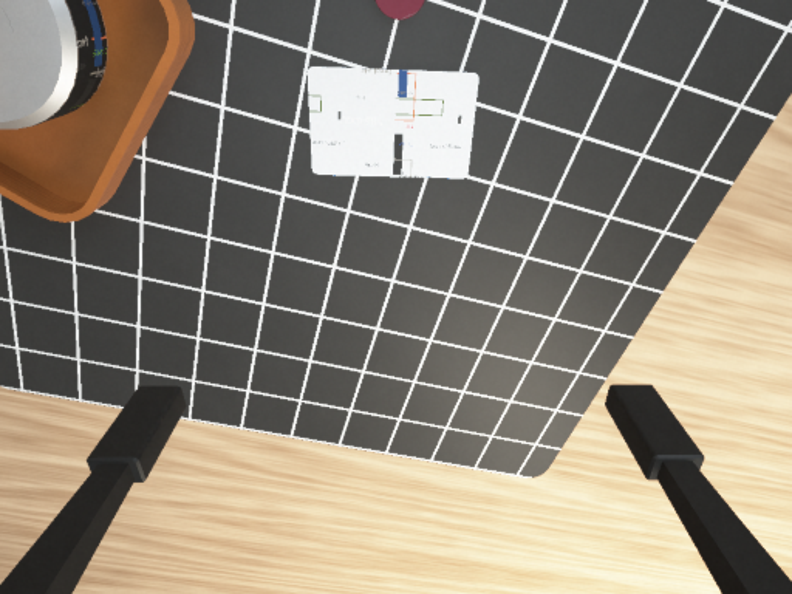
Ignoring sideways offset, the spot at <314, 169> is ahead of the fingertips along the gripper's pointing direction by 172 mm.
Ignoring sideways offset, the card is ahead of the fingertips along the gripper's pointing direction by 173 mm.
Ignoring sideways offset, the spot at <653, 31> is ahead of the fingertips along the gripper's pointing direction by 176 mm.
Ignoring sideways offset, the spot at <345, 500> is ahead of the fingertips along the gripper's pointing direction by 183 mm.
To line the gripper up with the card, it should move 1 mm left and 39 mm up.
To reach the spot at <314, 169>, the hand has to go left.
